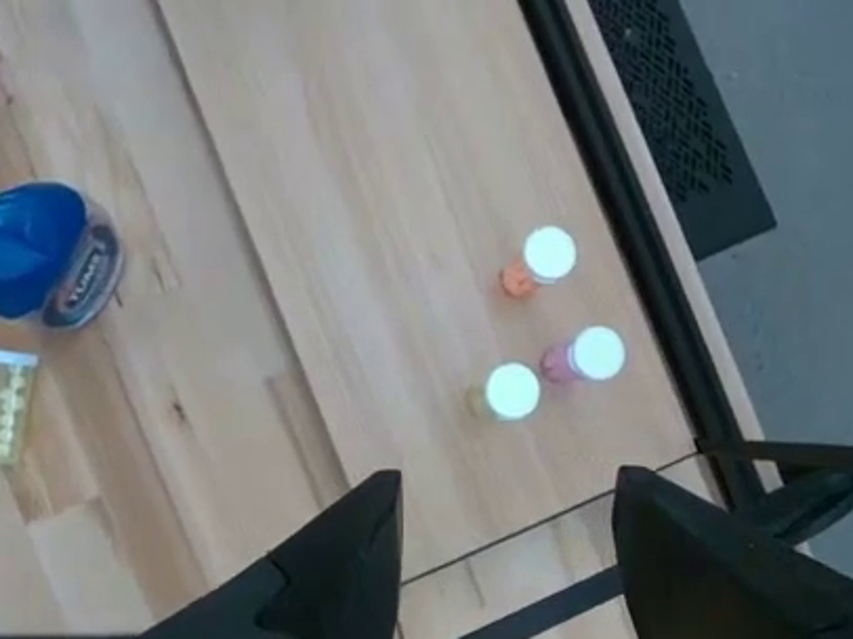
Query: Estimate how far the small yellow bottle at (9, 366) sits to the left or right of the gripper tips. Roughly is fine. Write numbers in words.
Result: Left by twenty-five centimetres.
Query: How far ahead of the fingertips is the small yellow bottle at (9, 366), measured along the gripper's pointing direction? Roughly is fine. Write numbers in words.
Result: Twenty-six centimetres.
